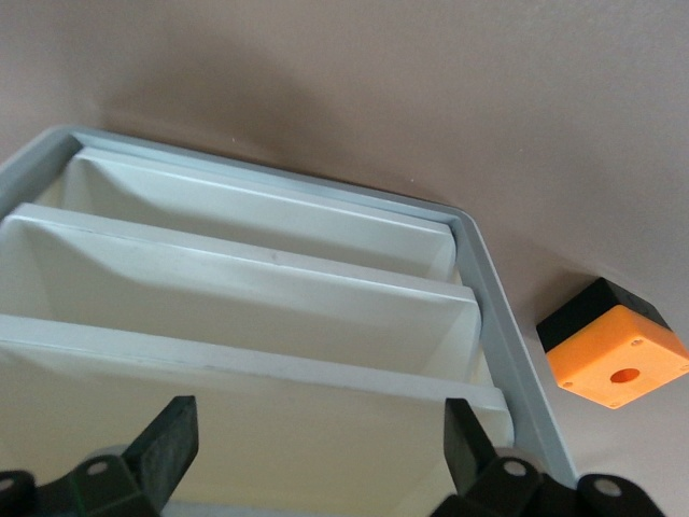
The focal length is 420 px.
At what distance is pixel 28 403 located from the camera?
0.607ft

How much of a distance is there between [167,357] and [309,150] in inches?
6.59

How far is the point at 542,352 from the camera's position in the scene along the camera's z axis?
0.41 m

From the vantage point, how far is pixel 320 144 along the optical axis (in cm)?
27.9

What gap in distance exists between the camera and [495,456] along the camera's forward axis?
114 mm

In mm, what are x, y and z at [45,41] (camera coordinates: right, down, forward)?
(-176, -129, 241)

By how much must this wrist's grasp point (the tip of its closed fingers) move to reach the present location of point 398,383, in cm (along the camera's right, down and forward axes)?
(3.3, -0.7, 2.5)

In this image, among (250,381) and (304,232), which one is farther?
(304,232)

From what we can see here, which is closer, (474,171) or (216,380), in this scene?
(216,380)

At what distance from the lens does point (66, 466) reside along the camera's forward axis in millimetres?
230

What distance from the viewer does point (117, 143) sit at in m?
0.26

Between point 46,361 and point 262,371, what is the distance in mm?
85

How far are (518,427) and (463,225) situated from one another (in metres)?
0.14

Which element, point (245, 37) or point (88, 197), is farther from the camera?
point (88, 197)

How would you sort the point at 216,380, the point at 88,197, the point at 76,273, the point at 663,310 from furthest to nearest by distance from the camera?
the point at 663,310 > the point at 88,197 > the point at 76,273 > the point at 216,380

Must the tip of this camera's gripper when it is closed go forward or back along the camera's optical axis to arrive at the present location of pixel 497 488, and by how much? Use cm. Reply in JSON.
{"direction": "back", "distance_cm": 6.7}

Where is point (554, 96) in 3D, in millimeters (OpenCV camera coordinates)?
(127, -102, 253)

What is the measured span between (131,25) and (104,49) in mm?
24

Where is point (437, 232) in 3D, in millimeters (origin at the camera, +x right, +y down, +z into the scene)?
(63, -22, 295)

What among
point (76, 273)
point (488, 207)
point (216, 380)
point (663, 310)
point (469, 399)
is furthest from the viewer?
point (663, 310)

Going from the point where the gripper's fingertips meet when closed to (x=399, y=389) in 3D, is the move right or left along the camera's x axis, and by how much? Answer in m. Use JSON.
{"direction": "right", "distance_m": 0.034}

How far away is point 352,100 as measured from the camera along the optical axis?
259 millimetres

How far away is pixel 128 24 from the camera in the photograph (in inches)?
9.22

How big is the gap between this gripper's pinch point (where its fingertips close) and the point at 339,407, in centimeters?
2.5

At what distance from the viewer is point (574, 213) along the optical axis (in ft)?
1.01

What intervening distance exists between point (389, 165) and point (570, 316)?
0.21 metres

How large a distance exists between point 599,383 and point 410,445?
21.4cm
